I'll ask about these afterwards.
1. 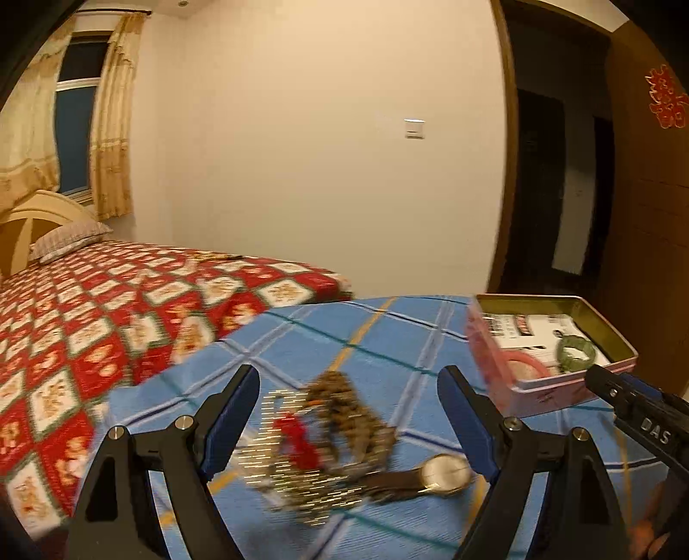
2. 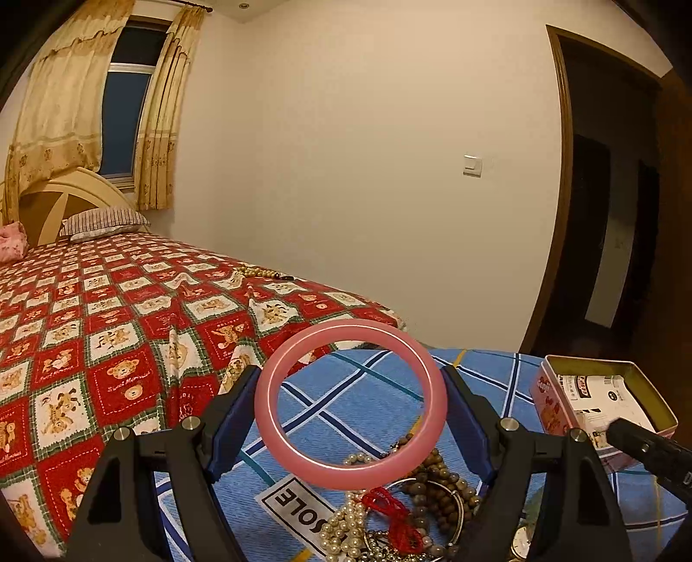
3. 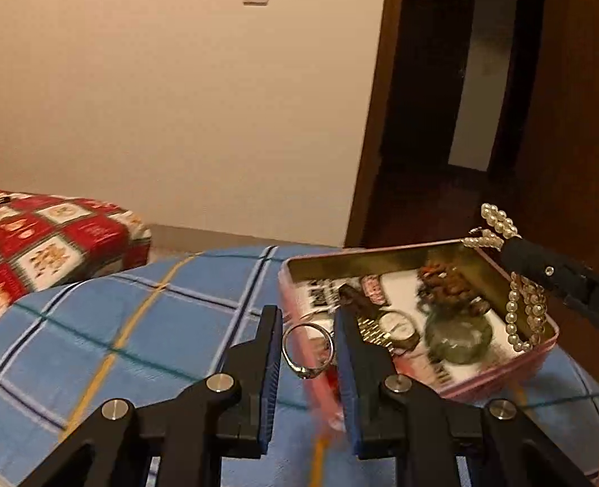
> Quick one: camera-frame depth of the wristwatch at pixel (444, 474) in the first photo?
5.5in
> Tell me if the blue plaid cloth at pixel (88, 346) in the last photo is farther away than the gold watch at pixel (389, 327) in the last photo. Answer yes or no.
no
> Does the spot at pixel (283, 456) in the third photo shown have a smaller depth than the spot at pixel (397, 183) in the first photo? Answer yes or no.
yes
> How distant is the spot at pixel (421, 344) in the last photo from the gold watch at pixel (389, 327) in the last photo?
1.3in
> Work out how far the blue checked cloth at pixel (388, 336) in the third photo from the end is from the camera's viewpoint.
11.6in
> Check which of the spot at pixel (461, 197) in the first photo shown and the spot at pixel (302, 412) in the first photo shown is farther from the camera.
the spot at pixel (461, 197) in the first photo shown
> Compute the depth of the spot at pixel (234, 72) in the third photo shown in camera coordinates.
43.6in
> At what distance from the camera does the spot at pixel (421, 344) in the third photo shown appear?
10.7in
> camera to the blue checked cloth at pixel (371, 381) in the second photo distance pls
10.2in
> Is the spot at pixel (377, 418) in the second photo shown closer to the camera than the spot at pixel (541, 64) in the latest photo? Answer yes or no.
yes
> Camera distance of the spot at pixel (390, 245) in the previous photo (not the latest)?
53.2in
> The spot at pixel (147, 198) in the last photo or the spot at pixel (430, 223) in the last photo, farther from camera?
the spot at pixel (430, 223) in the last photo
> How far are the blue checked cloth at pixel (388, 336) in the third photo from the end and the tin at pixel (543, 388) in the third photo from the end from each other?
6.9in
